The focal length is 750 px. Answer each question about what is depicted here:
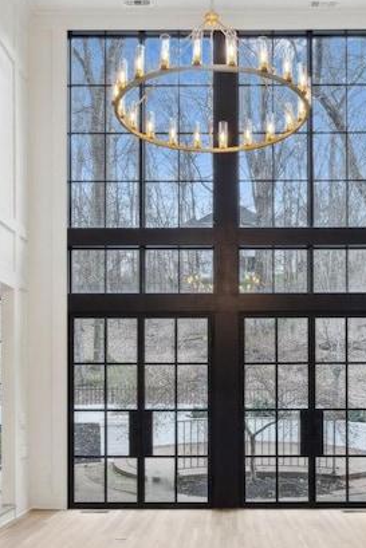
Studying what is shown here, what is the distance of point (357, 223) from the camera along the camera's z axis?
8734 millimetres

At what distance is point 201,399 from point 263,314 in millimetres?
1202

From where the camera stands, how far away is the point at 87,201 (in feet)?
29.5

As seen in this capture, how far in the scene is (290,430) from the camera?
8295 mm

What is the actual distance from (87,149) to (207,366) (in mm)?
2858

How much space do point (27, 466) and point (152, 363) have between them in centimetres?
182

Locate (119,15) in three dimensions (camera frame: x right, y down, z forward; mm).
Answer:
(-695, -2895, 9227)

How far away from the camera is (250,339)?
8532mm

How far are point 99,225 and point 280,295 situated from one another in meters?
2.23

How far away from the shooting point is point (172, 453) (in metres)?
8.32

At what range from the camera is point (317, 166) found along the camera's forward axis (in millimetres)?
8849

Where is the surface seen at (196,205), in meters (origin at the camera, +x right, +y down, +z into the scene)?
(0.17, -0.75, 8.87)

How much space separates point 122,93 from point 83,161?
3534mm

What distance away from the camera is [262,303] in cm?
855

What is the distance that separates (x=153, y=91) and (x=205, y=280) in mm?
2257

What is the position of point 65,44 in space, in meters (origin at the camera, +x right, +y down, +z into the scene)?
(-1.32, -2.56, 9.23)

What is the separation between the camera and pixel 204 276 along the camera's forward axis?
8.71m

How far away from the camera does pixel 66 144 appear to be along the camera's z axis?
29.7 feet
